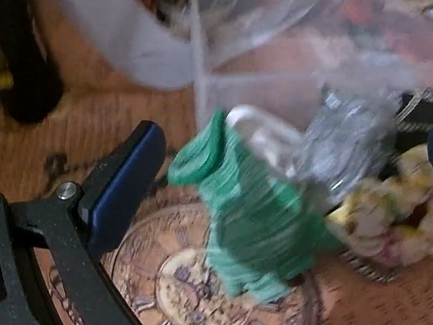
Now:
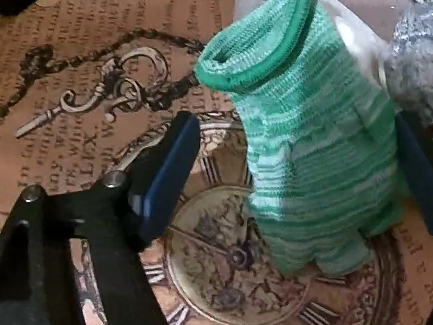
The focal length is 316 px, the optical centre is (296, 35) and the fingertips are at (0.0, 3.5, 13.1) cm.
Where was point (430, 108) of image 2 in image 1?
[329, 187]
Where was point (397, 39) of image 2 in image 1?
[307, 139]
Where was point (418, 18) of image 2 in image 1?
[324, 122]
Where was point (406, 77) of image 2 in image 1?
[309, 167]
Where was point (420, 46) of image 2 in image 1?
[323, 144]
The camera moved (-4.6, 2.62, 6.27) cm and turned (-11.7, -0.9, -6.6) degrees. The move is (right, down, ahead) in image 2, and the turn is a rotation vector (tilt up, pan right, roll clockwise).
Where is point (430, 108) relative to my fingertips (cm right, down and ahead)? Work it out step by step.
Same point in image 1: (329, 187)
Lens distortion: too large to triangulate
Depth ~ 13.1 cm
Right of the camera ~ 6.1 cm
Down from the camera ~ 3.3 cm
Offset = (right, down, depth) - fingertips = (6.1, 3.3, 13.1) - (0.0, 3.5, 13.1) = (6.1, -0.2, 0.0) cm
Would closing now pinch that exact spot? no
